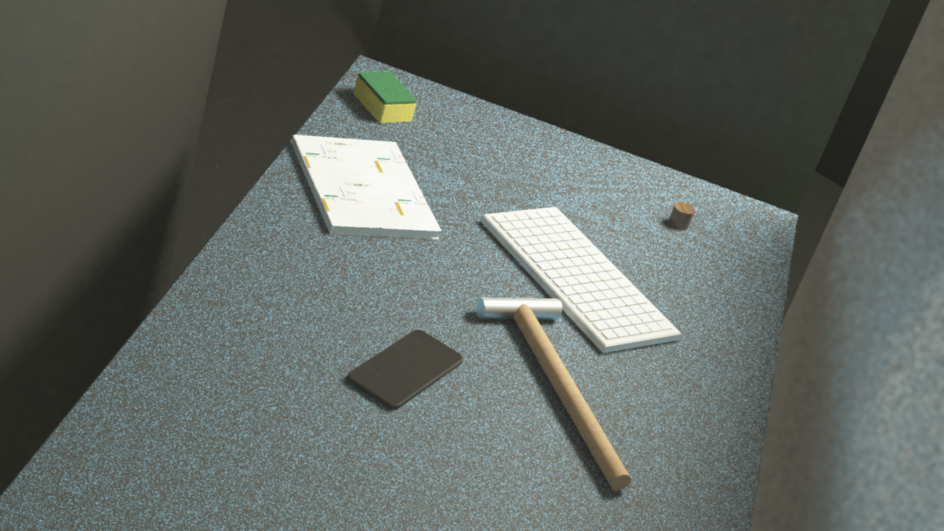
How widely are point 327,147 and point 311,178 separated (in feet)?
0.311

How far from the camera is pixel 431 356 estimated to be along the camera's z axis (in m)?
1.968

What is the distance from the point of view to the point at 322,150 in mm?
2298

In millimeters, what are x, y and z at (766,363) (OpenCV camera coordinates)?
(391, 131, 2175)

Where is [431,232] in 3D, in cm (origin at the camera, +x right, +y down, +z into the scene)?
(-5.4, -4.4, 220.3)

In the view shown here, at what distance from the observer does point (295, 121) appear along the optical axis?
4273 millimetres

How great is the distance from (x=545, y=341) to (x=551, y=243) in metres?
0.253

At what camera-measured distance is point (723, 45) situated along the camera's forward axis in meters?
2.590

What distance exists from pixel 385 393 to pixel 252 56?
2.771 meters

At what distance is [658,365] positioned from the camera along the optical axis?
2.102 meters

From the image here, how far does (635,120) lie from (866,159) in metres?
0.425

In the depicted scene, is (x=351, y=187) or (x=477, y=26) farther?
(x=477, y=26)

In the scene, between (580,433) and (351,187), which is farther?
(351,187)

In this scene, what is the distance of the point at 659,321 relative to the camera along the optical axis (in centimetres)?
216.3

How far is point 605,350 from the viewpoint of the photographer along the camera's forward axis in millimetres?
2087

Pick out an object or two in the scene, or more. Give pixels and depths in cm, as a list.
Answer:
- book (364, 188): 224.2 cm
- keyboard (580, 279): 219.1 cm

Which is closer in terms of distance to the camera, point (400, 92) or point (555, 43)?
point (400, 92)

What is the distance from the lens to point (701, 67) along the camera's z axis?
2616mm
